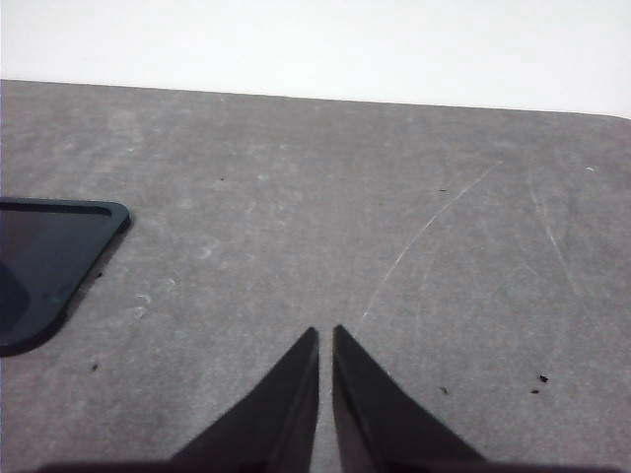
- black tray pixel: column 49, row 267
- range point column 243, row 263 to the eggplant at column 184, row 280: Not in the image.
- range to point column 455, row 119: 66 cm.
